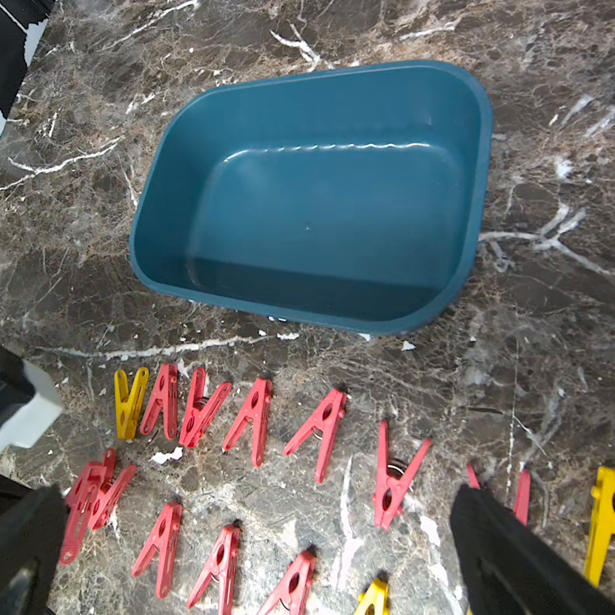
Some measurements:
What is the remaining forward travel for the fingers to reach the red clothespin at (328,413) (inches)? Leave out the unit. 5
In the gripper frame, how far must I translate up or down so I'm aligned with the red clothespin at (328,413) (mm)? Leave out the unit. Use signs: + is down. 107
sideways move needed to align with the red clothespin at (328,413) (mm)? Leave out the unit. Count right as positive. 48
